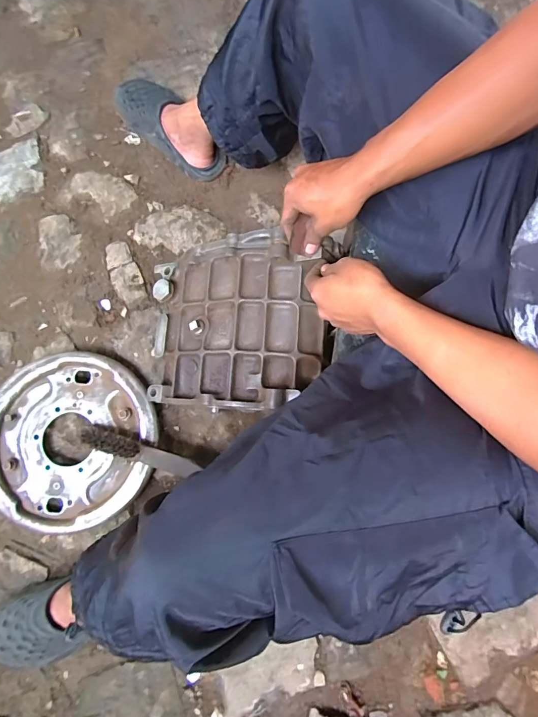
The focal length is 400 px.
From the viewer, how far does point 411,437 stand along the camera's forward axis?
1.034ft

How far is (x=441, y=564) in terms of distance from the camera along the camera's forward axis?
295mm

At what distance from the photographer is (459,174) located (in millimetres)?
398

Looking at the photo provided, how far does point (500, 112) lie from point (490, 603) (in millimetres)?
404

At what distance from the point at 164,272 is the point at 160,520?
428 mm

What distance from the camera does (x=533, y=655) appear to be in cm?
61.0

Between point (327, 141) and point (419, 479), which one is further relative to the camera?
point (327, 141)

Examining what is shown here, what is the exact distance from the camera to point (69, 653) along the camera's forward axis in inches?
24.17

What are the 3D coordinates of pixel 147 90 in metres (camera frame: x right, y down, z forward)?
(-0.248, -0.549, 0.796)

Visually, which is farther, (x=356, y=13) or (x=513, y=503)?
(x=356, y=13)

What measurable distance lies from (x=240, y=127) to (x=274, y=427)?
52.2cm

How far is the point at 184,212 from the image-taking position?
0.801 m

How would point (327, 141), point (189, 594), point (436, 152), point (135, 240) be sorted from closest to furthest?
point (189, 594), point (436, 152), point (327, 141), point (135, 240)

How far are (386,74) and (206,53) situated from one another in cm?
66.3

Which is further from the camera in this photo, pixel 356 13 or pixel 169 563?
pixel 356 13

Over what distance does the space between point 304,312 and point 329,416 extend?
0.761 feet

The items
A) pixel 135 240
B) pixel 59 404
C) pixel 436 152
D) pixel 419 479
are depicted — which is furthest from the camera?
pixel 135 240

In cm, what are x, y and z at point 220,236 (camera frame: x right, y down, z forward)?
(-9.9, -24.9, 79.7)

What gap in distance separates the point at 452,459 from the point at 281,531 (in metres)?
0.143

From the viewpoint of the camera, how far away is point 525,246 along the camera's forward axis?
0.319 m

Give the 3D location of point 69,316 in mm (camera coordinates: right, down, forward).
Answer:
(-384, -82, 762)

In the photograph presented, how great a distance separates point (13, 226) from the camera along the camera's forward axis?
809 millimetres

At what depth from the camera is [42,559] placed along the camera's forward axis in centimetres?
66.6
